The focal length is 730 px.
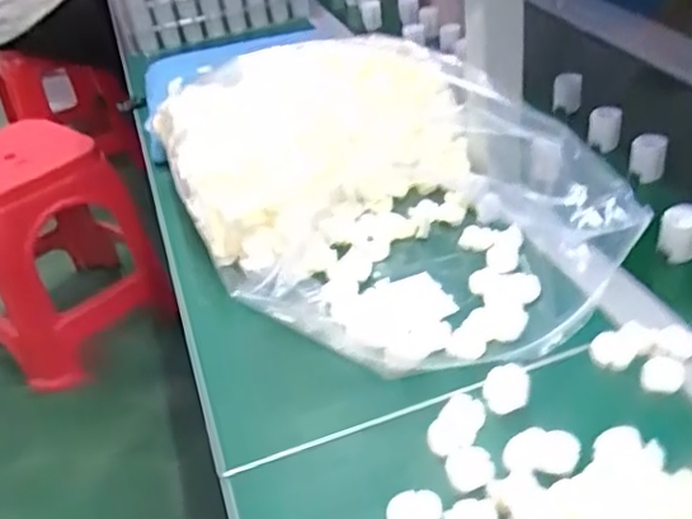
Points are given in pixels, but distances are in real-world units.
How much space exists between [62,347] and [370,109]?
3.760 ft

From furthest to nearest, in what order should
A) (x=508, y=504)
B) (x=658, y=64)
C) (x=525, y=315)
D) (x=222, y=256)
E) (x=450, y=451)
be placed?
(x=658, y=64) → (x=222, y=256) → (x=525, y=315) → (x=450, y=451) → (x=508, y=504)

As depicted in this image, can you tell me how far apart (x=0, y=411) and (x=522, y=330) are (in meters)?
1.428

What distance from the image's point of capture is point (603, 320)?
506 millimetres

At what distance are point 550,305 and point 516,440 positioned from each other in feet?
0.451

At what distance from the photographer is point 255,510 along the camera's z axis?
44.1 cm

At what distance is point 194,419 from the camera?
1.466m

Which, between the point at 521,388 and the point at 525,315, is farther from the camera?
the point at 525,315

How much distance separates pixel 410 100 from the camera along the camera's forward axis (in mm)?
709

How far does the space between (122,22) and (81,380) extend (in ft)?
2.725

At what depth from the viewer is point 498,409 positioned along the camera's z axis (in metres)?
0.465

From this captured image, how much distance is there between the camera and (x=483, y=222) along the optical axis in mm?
645

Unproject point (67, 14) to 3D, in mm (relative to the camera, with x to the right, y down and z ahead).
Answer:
(-808, -714, 2232)

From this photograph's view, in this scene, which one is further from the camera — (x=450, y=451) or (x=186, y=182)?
(x=186, y=182)

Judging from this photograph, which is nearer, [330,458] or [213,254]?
[330,458]

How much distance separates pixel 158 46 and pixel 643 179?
84.3cm

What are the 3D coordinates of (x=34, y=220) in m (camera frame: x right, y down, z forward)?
(-0.613, -0.077, 1.501)

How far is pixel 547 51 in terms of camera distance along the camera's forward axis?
1233mm

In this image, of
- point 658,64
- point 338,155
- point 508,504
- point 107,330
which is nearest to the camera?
point 508,504

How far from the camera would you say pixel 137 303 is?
162.8cm

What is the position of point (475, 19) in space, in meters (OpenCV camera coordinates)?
(0.123, -0.228, 0.697)

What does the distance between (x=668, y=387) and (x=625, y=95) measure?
3.175 ft

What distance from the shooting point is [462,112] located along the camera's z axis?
639mm
